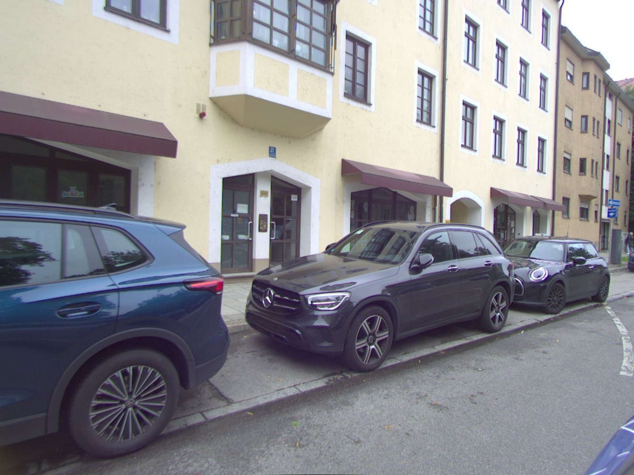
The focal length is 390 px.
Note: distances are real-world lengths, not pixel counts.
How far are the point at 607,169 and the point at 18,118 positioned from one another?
36815mm

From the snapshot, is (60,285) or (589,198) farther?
(589,198)

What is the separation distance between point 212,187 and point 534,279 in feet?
22.3

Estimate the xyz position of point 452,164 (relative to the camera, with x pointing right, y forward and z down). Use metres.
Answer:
(5.31, 15.35, -2.76)

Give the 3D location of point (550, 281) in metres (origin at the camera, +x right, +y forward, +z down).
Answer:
(4.43, 7.44, 0.80)

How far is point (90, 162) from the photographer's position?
7.38m

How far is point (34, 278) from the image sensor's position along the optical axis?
7.68 ft

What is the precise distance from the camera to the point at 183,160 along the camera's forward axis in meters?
8.20

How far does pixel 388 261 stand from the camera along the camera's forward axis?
4.92 meters

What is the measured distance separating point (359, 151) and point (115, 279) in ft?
32.7

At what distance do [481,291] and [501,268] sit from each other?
28.0 inches

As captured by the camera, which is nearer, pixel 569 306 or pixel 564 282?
pixel 564 282

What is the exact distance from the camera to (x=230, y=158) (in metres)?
8.93

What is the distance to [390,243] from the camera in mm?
6469

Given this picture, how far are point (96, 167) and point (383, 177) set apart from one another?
7.29 meters

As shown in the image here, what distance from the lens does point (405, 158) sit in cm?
1340

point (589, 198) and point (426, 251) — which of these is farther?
point (589, 198)

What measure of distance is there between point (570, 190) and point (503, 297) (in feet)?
75.0

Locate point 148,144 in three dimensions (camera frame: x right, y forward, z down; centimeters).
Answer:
(-298, 695, -159)

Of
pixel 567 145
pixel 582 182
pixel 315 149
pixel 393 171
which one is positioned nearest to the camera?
pixel 315 149

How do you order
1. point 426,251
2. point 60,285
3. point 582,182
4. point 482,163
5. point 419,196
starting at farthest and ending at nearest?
point 582,182 > point 482,163 > point 419,196 > point 426,251 > point 60,285

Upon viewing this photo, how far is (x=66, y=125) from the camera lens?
6.11 m

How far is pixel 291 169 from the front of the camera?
1008 centimetres
